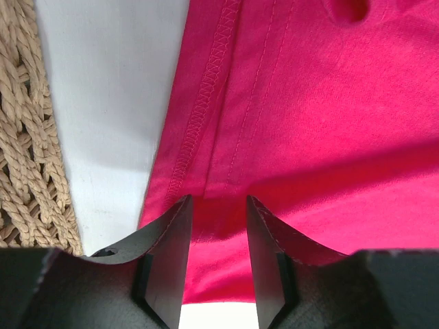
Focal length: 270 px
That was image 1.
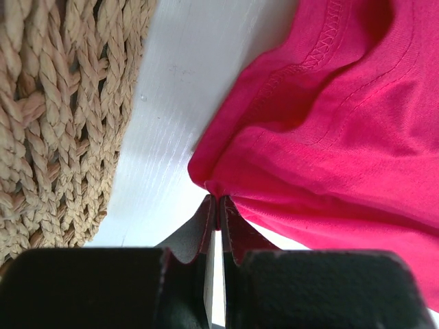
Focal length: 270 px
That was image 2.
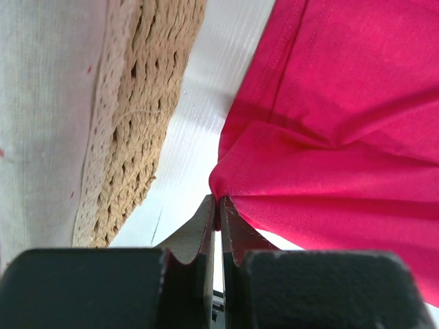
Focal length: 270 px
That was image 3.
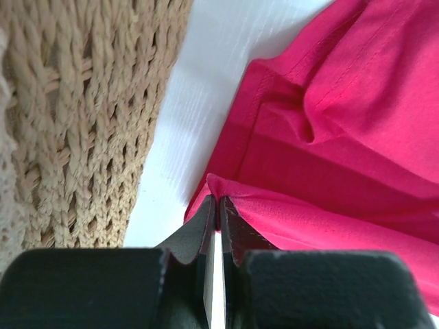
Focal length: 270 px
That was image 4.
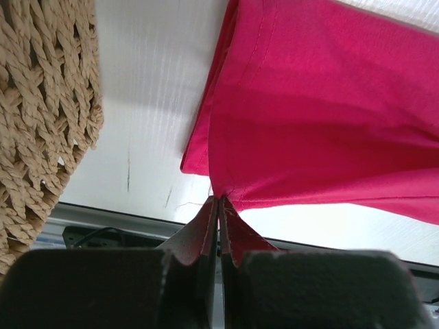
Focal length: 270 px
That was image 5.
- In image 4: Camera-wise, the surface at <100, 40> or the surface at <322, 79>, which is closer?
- It looks like the surface at <100, 40> is nearer.
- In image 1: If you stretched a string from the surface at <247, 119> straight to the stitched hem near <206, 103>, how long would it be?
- Best guess: 2.2 centimetres.
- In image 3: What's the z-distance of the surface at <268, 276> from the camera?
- I'd estimate 2.8 centimetres.
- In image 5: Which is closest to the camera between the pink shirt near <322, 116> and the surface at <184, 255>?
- Going with the surface at <184, 255>.
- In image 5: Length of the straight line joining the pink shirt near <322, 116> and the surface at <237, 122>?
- Straight line: 6.0 centimetres.
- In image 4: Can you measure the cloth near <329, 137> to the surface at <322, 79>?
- It's about 3.9 centimetres.
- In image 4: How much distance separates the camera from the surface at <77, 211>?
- Depth: 12.5 centimetres.
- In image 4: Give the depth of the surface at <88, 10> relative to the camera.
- About 7.5 centimetres.
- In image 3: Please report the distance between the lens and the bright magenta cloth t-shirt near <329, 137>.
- It's 22.8 centimetres away.
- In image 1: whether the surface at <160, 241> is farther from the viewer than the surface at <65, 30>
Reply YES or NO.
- NO
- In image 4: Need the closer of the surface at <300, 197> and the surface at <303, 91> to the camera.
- The surface at <303, 91>, by the look of it.
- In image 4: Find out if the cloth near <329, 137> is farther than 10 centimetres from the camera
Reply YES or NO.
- YES
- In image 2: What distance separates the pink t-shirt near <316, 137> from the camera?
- It's about 12.8 centimetres away.
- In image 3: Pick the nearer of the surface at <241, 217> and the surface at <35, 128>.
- The surface at <35, 128> is the nearer one.
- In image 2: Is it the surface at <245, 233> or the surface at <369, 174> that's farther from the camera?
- The surface at <369, 174>, by depth.
